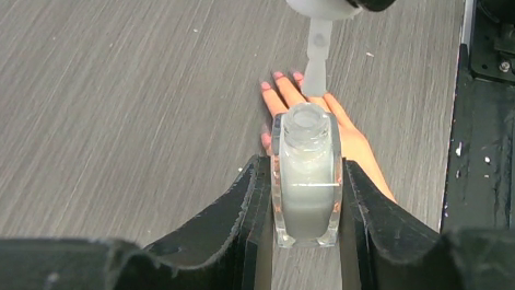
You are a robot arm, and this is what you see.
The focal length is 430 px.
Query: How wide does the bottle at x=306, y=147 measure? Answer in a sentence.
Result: Side to side, the width of the bottle at x=306, y=147 is about 20mm.
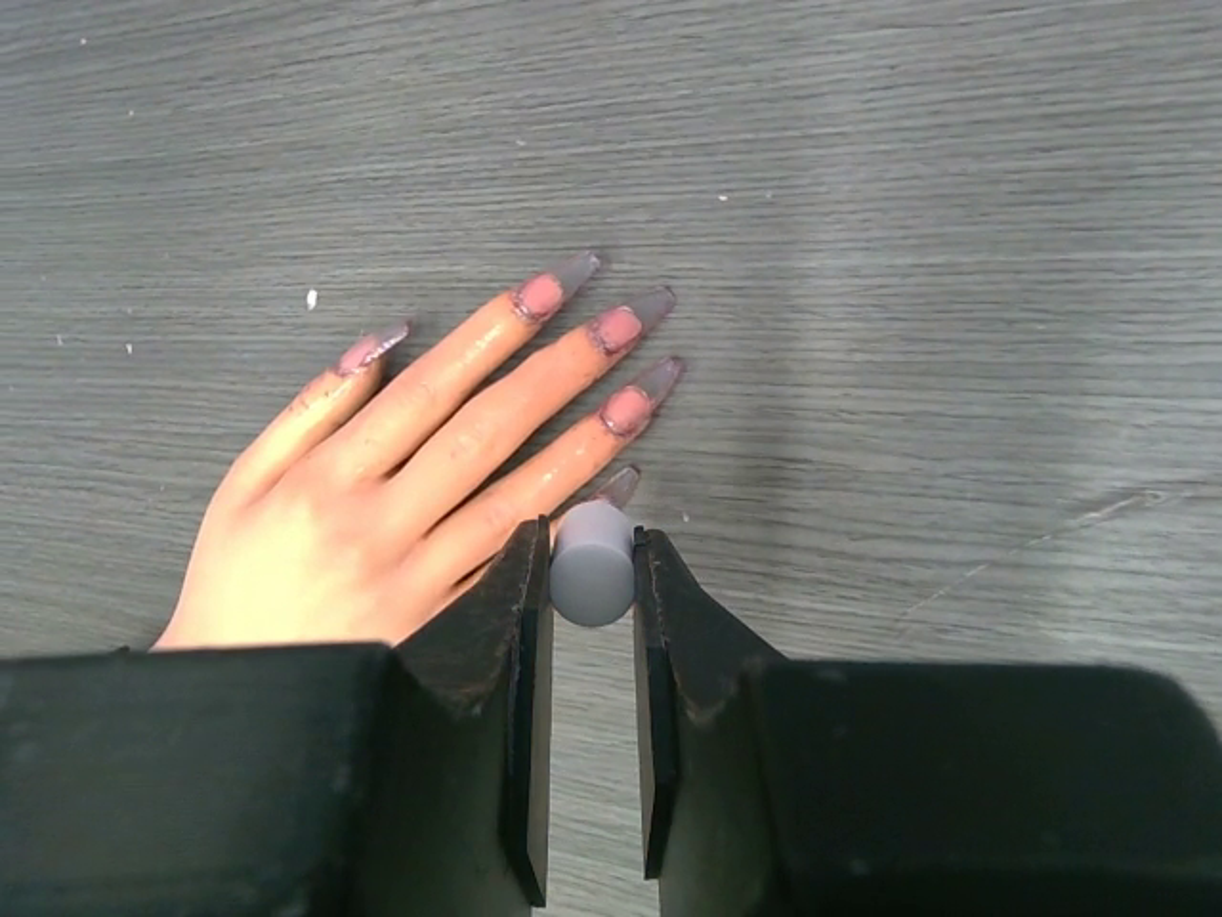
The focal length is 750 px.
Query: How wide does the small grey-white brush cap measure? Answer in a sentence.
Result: Side to side, the width of the small grey-white brush cap is about 13mm.
